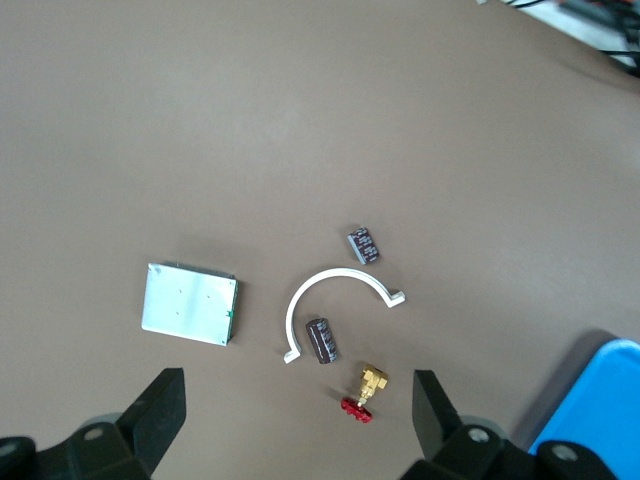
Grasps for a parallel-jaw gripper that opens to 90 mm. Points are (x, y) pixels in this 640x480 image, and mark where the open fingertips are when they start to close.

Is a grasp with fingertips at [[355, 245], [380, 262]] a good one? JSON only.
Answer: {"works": false, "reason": "finger_hits_object"}

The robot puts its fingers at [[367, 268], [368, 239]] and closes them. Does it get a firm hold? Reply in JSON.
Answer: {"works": false, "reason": "finger_hits_object"}

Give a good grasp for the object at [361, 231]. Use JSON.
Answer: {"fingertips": [[347, 252], [378, 237]]}

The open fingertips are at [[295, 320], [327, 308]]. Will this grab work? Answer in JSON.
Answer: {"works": false, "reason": "slips"}

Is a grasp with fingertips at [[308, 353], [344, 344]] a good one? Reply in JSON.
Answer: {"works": true}

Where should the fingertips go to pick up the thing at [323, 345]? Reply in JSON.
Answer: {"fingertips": [[307, 343], [338, 332]]}

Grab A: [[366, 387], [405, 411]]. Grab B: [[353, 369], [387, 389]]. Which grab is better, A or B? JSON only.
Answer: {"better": "B", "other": "finger_hits_object"}

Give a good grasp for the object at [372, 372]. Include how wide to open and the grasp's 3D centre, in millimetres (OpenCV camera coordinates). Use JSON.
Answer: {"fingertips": [[353, 382], [376, 394]], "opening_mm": 40, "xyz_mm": [63, 217, 582]}

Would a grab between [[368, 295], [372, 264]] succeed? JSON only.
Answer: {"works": false, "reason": "off_balance"}

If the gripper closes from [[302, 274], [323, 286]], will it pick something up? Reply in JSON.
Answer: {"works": true}

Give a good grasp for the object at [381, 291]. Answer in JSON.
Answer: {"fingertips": [[311, 268], [321, 286]]}

